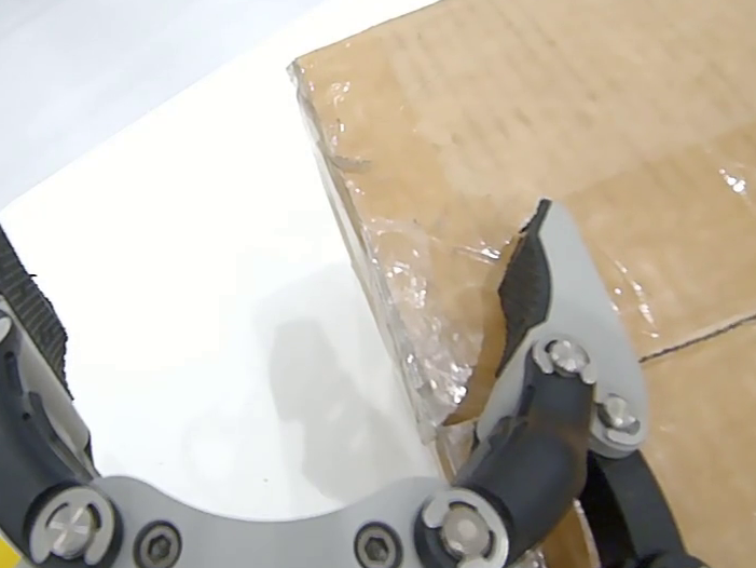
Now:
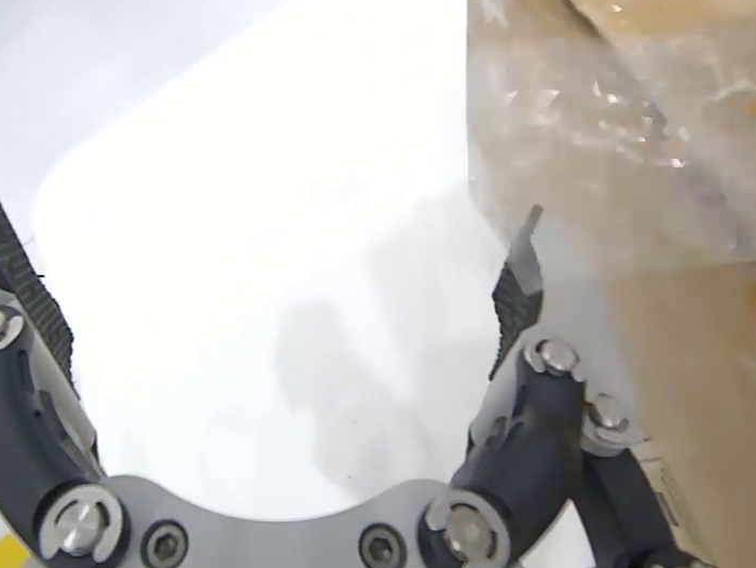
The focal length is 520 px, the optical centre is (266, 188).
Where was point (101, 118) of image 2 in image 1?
[65, 143]
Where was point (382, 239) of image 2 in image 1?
[304, 302]
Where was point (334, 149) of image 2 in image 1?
[266, 211]
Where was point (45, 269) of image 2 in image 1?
out of view
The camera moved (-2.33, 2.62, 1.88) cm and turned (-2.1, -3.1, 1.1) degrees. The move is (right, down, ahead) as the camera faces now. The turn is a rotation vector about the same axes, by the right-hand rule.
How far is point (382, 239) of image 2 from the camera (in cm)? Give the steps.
Match in image 1: (304, 302)
Lens distortion: small
Corrected for the turn = (304, 302) rotated by (2.1, 3.1, -1.1) degrees = (334, 282)
Disparity in x = 334 − 382 = -48 px
Pixels from centre = 334 − 266 = 68 px
Depth = (focal length × move right − pixels from centre × move ahead) ÷ disparity = (520 × (-2.33) − 68 × 1.88) ÷ (-48) = (-1211.6 − 127.84) ÷ (-48) = -1339.44 ÷ (-48) = 27.9 cm
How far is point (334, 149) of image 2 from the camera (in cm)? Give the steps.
Match in image 1: (266, 211)
Lens distortion: small
Corrected for the turn = (266, 211) rotated by (2.1, 3.1, -1.1) degrees = (294, 192)
Disparity in y = 192 − 149 = 43 px
Pixels from centre = 192 − 188 = 4 px
Depth = (focal length × move down − pixels from centre × move ahead) ÷ disparity = (520 × 2.62 − 4 × 1.88) ÷ 43 = (1362.4 − 7.52) ÷ 43 = 1354.88 ÷ 43 = 31.5 cm
